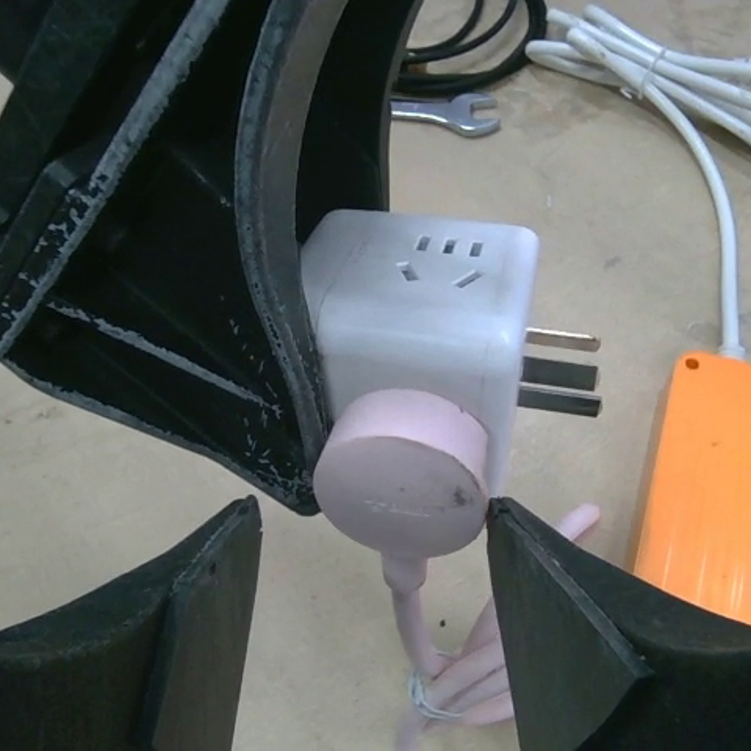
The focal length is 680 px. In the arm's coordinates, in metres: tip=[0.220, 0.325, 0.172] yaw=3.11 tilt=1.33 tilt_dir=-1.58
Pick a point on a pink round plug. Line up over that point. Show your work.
Pink round plug: pixel (401, 468)
Spot straight below the gripper: (374, 505)
Offset right in the image: about 0.007 m
Offset up in the image: about 0.001 m
Image right, in the arm's axes = (cos(yaw), sin(yaw)) = (cos(3.11), sin(3.11)) = (-1.000, 0.032)
Image up, in the arm's axes = (-sin(yaw), cos(yaw)) = (-0.032, -1.000)
Move = offset right * image right + offset up * image up = 0.007 * (-1.000, 0.032) + 0.001 * (-0.032, -1.000) = (-0.007, -0.001) m
New position = tip + move = (0.220, 0.325) + (-0.007, -0.001) = (0.213, 0.324) m
Length of the move = sqrt((-0.007)^2 + (-0.001)^2) = 0.007 m
Lined up to begin with (within 0.02 m)? 0.007 < 0.02, so yes
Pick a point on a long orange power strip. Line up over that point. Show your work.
Long orange power strip: pixel (718, 462)
Spot straight below the gripper: (374, 505)
Offset right in the image: about 0.128 m
Offset up in the image: about 0.057 m
Image right, in the arm's axes = (cos(yaw), sin(yaw)) = (cos(3.11), sin(3.11)) = (-1.000, 0.032)
Image up, in the arm's axes = (-sin(yaw), cos(yaw)) = (-0.032, -1.000)
Move = offset right * image right + offset up * image up = 0.128 * (-1.000, 0.032) + 0.057 * (-0.032, -1.000) = (-0.130, -0.053) m
New position = tip + move = (0.220, 0.325) + (-0.130, -0.053) = (0.090, 0.272) m
Length of the move = sqrt((-0.130)^2 + (-0.053)^2) = 0.140 m
Lined up to begin with (within 0.02 m)? 0.140 >= 0.02, so no
